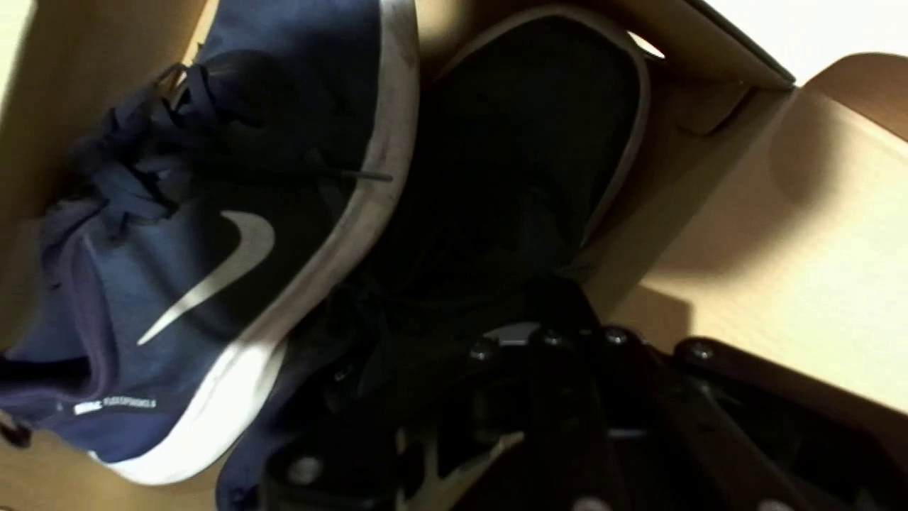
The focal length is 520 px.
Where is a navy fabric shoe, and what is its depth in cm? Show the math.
Location: (225, 215)
Opposite edges: (102, 134), (329, 290)
Apparent span = sqrt((329 - 102)^2 + (290 - 134)^2) = 275 px
Actual span: about 11.4 cm
Depth = focal length * actual span / apparent span = 520 * 11.4 / 275 = 21.6 cm
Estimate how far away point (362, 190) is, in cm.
21.8
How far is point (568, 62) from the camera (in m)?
0.211
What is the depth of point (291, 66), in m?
0.219
